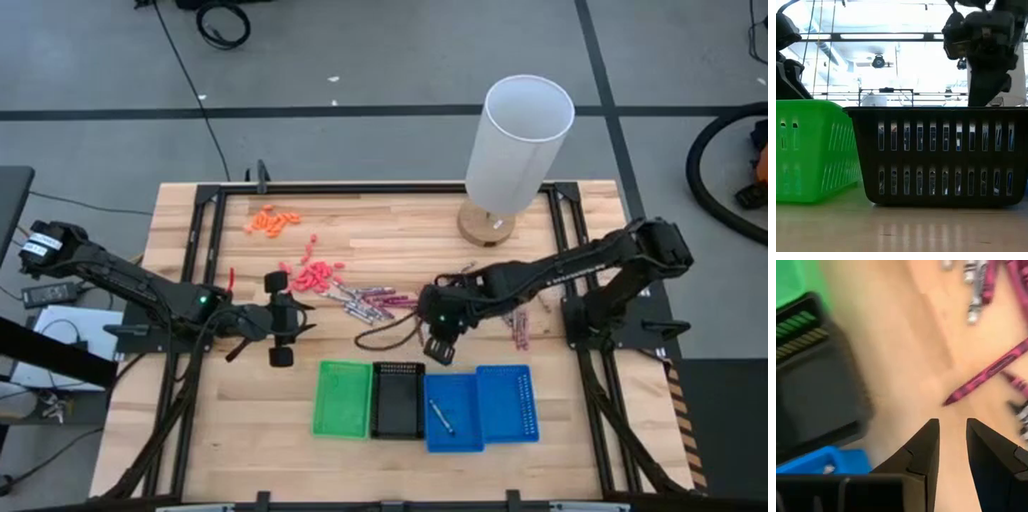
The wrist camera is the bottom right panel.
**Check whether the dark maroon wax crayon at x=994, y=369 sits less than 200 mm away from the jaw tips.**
yes

